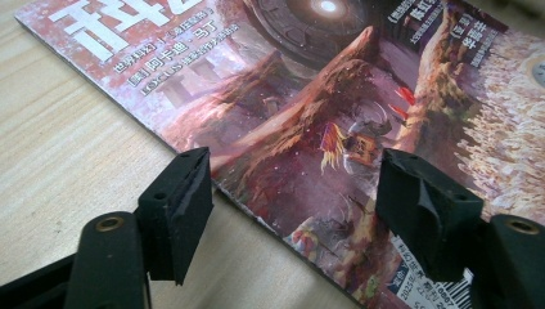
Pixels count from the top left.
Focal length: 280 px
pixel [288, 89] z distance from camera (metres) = 0.128
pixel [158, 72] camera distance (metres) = 0.124
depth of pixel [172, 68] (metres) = 0.125
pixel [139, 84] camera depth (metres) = 0.120
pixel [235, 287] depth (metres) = 0.095
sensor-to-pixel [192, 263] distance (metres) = 0.097
